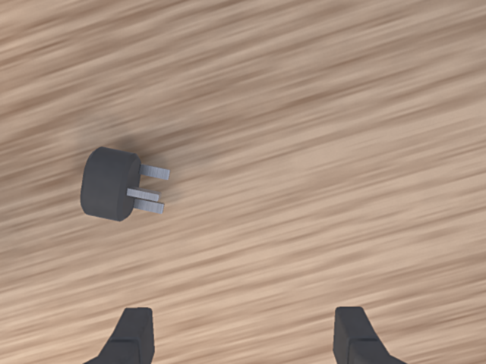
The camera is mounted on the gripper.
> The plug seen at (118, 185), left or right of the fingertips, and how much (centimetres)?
7.0 left
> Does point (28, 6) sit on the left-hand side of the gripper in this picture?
yes
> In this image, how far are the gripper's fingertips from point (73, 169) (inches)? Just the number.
7.1
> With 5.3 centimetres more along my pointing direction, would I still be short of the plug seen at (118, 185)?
yes
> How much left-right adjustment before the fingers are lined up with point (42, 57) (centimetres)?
12.5 left
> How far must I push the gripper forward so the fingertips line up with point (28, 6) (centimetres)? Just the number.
15.2
